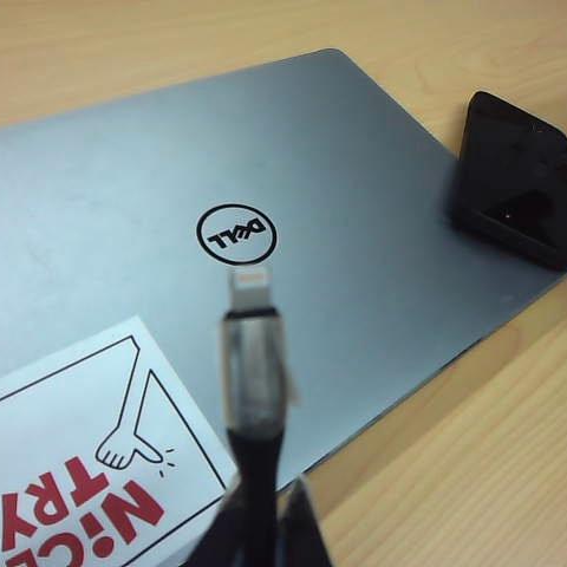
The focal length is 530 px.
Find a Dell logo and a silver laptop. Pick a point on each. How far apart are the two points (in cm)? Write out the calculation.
Dell logo: pixel (235, 233), depth ≈ 27.1 cm
Silver laptop: pixel (91, 217), depth ≈ 25.5 cm
Difference across the image ≈ 6.6 cm
Depth difference = 27.1 - 25.5 = 1.6 cm
Straight-line distance = sqrt(difference across the image^2 + depth difference^2) = sqrt(6.6^2 + 1.6^2) = 6.8 cm
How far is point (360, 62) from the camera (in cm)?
42.5
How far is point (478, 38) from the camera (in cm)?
49.2
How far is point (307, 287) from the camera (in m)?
0.26
